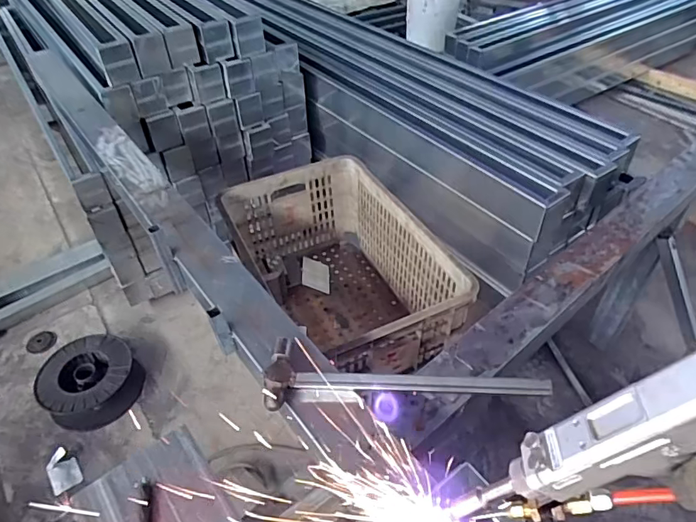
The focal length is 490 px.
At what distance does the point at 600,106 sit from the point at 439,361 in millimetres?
2198

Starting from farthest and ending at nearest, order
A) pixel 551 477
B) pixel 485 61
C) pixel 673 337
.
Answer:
pixel 485 61 → pixel 673 337 → pixel 551 477

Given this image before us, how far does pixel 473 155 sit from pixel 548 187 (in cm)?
18.5

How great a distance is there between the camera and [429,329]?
0.882 m

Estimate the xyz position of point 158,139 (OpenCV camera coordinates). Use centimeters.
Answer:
(-51.6, -33.1, 133.6)

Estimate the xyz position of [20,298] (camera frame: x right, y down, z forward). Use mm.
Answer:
(-1103, 126, 1650)

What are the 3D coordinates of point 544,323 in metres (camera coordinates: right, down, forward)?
(0.318, 0.101, 0.795)

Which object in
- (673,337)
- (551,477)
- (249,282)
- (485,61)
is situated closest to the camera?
(551,477)

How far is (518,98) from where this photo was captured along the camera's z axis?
130.7 cm

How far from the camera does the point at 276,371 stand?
0.598 metres

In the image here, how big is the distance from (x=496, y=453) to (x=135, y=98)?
131.3 cm

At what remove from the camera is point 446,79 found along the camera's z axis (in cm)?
140.3

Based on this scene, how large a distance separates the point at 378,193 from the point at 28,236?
1.565 metres

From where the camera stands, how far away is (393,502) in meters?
0.418

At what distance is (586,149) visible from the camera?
44.46 inches

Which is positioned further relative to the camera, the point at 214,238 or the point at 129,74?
the point at 129,74

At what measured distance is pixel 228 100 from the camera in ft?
4.488

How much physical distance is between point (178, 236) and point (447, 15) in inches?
93.23

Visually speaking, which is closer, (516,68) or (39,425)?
(39,425)

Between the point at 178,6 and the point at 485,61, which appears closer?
the point at 178,6

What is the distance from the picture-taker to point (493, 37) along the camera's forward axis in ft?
6.689

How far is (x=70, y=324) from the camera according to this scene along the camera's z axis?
1.589m

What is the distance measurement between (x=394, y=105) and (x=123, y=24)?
727 mm
